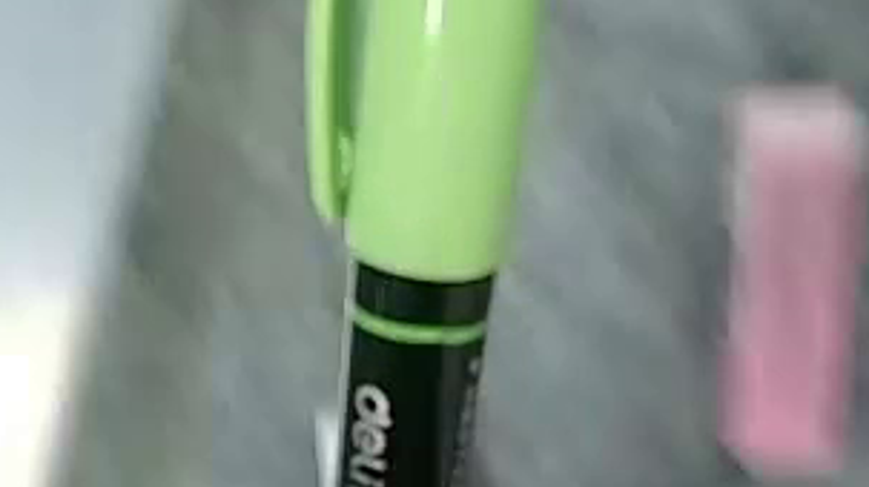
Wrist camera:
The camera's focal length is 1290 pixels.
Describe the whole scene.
A pen or marker with a light green cap and a black barrel with pale lettering runs down the middle of the view, over a blurry grey surface. A blurry pink, block-shaped object with a paler top end is on the right. A pale, bluish-white area fills the left edge, brightening toward the bottom.
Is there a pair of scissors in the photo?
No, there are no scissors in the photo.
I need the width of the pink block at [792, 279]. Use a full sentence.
To grasp the pink block at [792, 279], the gripper must open about 0.9 inches.
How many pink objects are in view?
There is one pink object in view.
